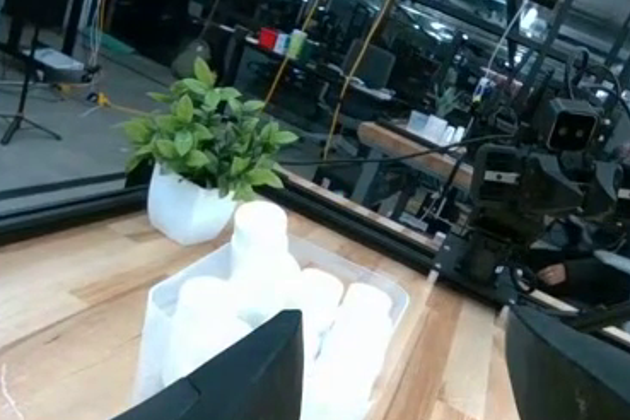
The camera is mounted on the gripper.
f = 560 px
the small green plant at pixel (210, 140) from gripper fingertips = 17.0 in
